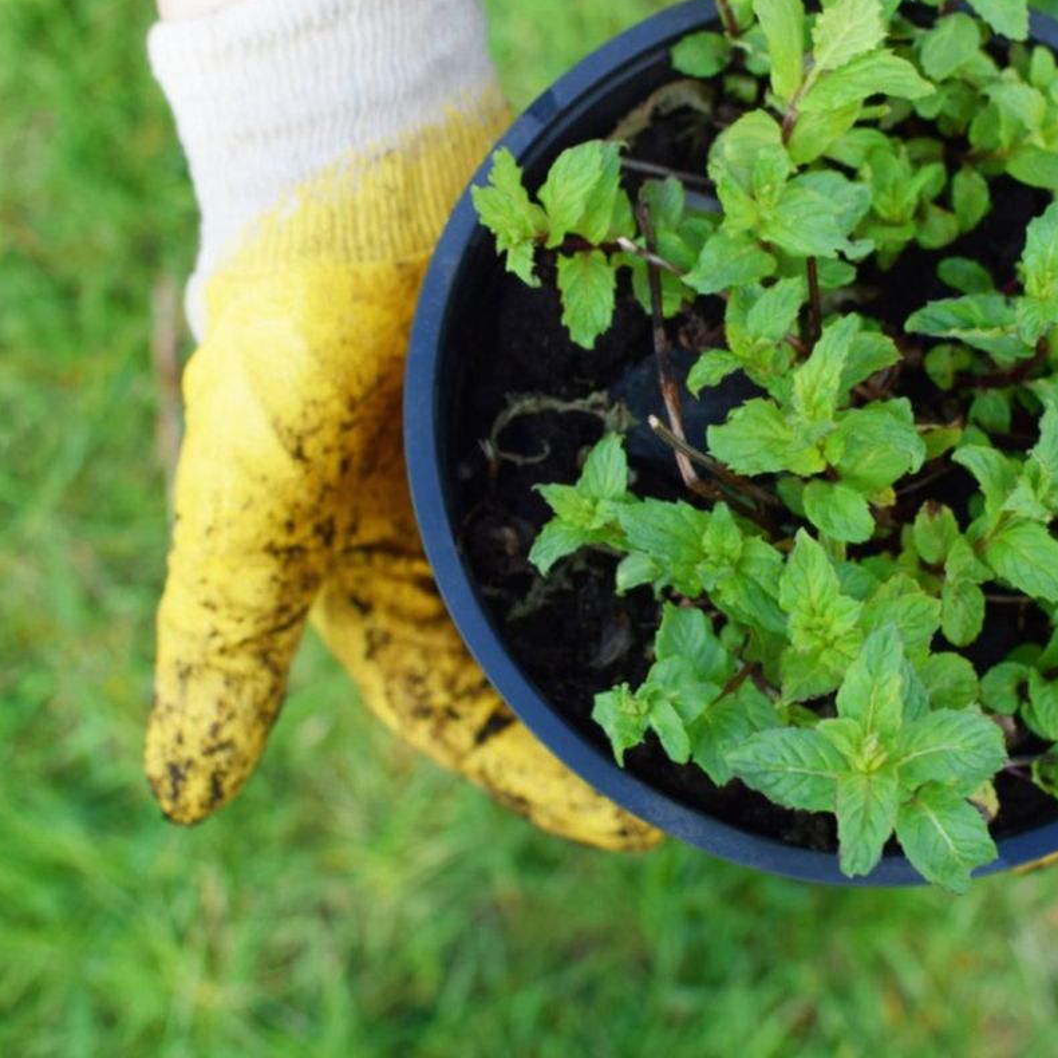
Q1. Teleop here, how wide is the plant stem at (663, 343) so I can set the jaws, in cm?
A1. I'd put it at 0.3cm.

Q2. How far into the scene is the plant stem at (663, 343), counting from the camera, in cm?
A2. 43.5cm or so.

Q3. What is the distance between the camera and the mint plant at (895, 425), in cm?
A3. Maybe 40.2cm.

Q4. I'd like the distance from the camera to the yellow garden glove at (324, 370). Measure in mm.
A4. I'd estimate 490mm.

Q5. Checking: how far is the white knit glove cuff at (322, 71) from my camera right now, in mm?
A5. Roughly 504mm from the viewpoint.

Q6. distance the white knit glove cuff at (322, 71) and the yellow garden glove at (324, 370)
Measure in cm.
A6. Close to 6.9cm.

